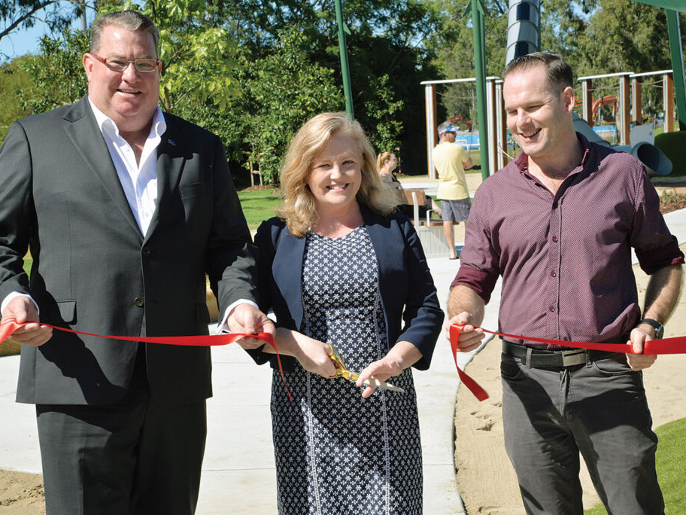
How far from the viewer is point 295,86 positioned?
1263 inches

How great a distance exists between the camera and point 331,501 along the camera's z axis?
3.00m

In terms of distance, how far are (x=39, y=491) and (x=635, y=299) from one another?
3.55 meters

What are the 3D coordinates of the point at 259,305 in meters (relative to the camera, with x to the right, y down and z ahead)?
(-0.32, 0.18, 3.07)

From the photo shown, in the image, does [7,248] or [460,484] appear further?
[460,484]

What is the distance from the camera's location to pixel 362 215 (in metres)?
3.22

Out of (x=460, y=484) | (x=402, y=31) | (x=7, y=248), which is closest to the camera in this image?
(x=7, y=248)

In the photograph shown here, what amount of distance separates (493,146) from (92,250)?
27.9 meters

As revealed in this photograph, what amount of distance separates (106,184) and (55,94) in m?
30.1

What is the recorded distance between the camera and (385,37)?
41.6 metres

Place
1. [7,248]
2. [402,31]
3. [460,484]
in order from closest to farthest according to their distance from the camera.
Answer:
[7,248], [460,484], [402,31]

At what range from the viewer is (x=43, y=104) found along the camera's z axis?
23.7 m

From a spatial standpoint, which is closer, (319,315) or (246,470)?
(319,315)

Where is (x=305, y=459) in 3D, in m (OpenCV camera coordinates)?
(-0.14, 0.76, 3.03)

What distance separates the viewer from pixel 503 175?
3124mm

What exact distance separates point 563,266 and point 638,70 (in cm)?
5960

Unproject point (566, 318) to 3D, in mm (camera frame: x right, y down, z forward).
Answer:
(803, 217, 2889)

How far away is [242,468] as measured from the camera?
5017 mm

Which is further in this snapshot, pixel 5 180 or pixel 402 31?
pixel 402 31

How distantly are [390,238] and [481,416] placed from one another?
3316 mm

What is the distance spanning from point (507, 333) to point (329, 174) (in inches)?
35.8

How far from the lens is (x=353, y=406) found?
120 inches

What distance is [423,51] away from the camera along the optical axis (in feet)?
140
